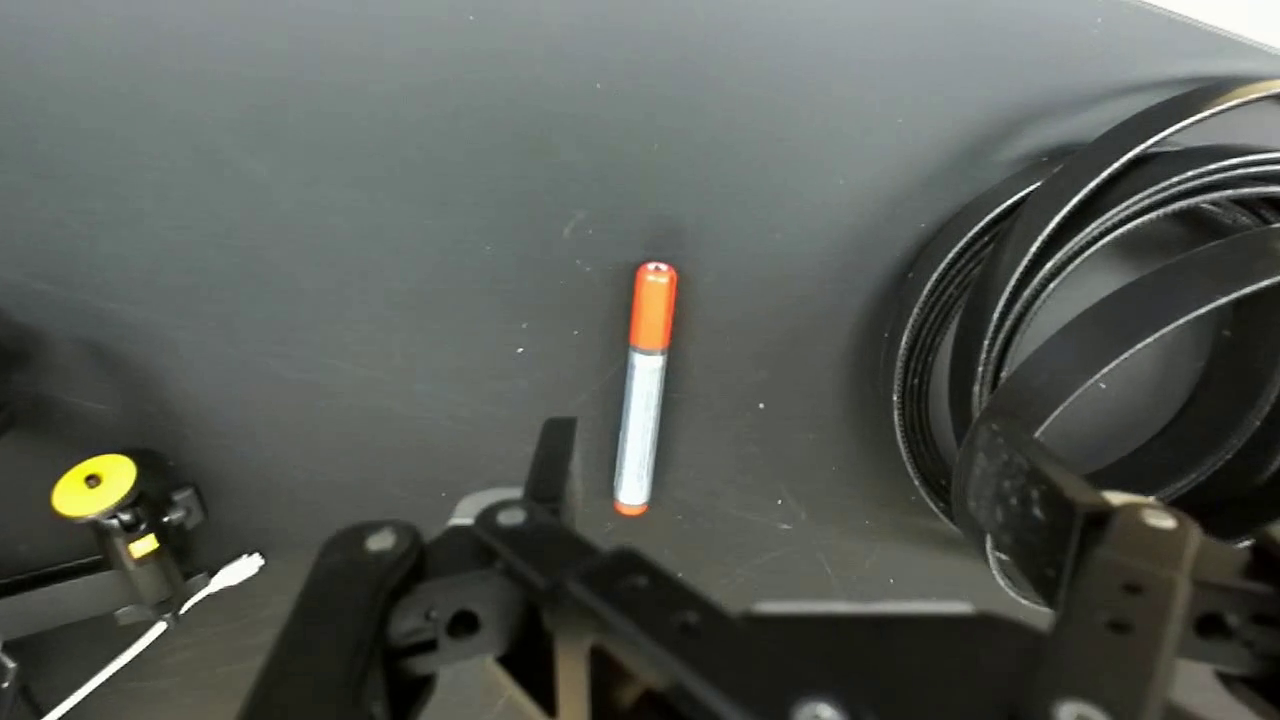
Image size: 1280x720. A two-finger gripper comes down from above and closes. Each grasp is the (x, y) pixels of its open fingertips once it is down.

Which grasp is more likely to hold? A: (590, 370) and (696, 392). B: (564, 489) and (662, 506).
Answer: A

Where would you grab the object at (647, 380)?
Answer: [[603, 388], [683, 395]]

